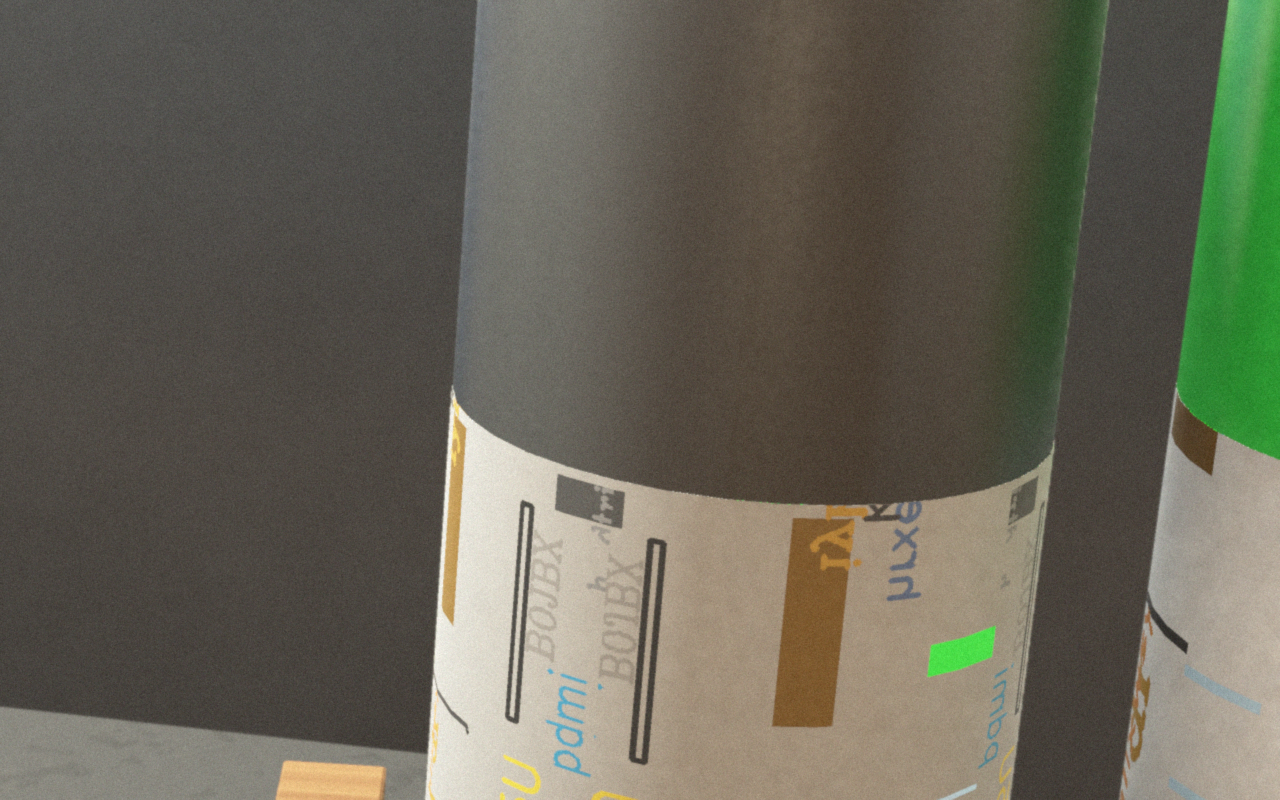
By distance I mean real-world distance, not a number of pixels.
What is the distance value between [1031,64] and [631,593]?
0.290 ft

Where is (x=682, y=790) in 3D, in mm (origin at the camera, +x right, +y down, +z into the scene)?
(6, 53, 421)

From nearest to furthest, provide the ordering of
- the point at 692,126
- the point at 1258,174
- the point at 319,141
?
the point at 692,126 → the point at 1258,174 → the point at 319,141

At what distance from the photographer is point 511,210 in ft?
1.37

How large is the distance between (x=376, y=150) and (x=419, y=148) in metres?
0.01

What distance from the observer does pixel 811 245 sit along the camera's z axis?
15.67 inches

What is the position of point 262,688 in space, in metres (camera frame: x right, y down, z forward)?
(-0.124, 0.095, 1.009)

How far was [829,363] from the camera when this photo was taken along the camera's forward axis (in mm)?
403

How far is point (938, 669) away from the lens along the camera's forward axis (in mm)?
425

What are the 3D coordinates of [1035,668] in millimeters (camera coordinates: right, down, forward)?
(126, 86, 982)

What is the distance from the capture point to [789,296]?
40.0cm

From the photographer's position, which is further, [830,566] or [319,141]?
[319,141]

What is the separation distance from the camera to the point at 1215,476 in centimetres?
45.7

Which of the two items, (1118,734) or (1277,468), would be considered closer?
(1277,468)

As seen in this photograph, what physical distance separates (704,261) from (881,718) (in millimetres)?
70

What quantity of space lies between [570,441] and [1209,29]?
548mm

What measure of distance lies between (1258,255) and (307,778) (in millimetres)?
265

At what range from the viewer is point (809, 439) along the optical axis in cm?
40.6

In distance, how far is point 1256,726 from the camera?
1.492ft

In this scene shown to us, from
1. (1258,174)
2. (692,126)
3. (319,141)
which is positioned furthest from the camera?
(319,141)

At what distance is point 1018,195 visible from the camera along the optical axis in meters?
0.41

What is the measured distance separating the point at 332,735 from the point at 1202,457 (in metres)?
0.59

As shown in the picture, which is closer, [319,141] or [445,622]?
[445,622]
